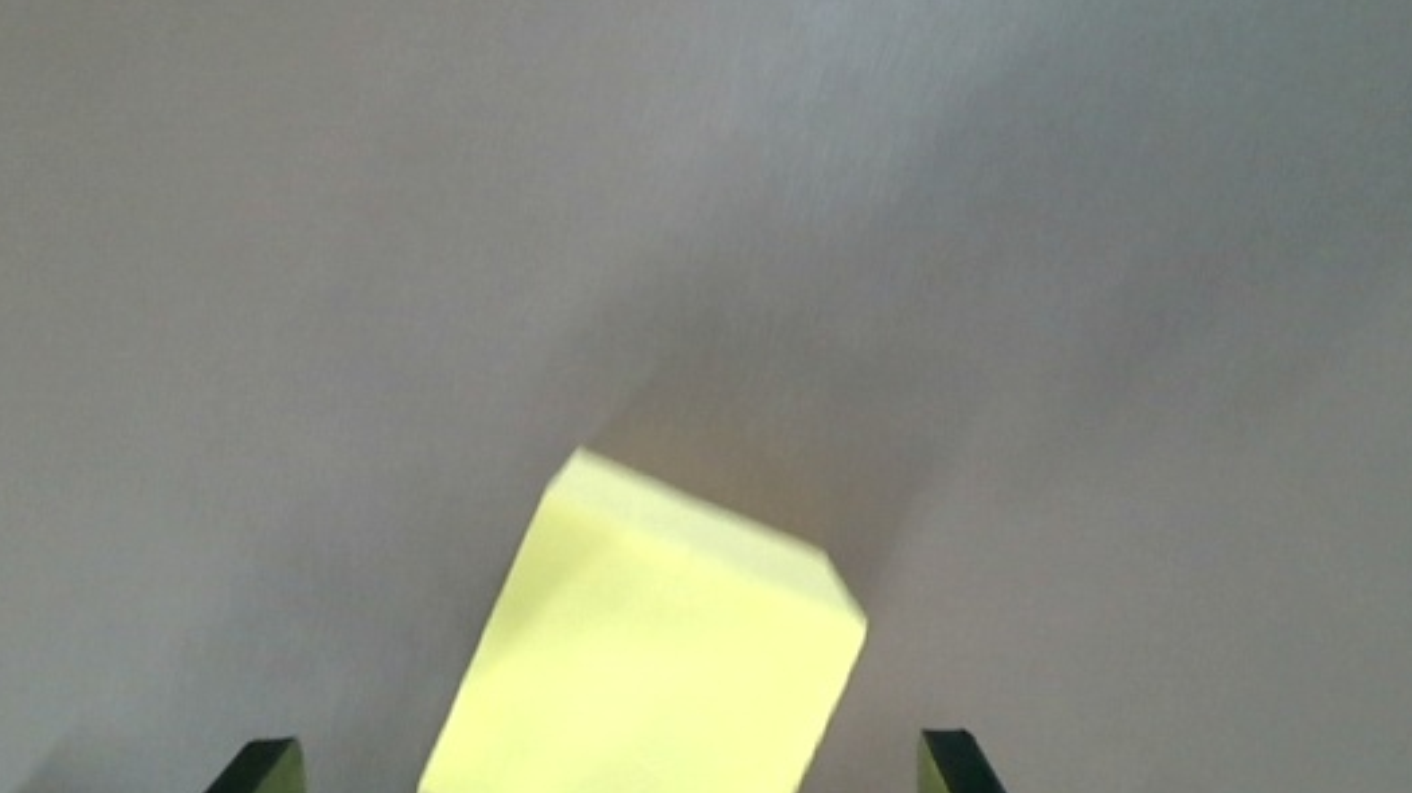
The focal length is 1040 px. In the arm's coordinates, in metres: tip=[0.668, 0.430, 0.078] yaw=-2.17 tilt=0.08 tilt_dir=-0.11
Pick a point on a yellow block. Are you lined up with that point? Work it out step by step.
Yellow block: at (671, 641)
Spot straight below the gripper: (623, 707)
Offset right in the image ≈ 0.009 m
Offset up in the image ≈ 0.012 m
Image right, in the arm's axes = (cos(yaw), sin(yaw)) = (cos(-2.17), sin(-2.17)) = (-0.564, -0.826)
Image up, in the arm's axes = (-sin(yaw), cos(yaw)) = (0.826, -0.564)
Move = offset right × image right + offset up × image up = 0.009 × (-0.564, -0.826) + 0.012 × (0.826, -0.564) = (0.005, -0.014) m
New position = tip + move = (0.668, 0.430) + (0.005, -0.014) = (0.673, 0.416) m
Distance to move = √(0.005² + (-0.014)²) = 0.015 m
Lined up (within 0.02 m)? 0.015 < 0.02, so yes
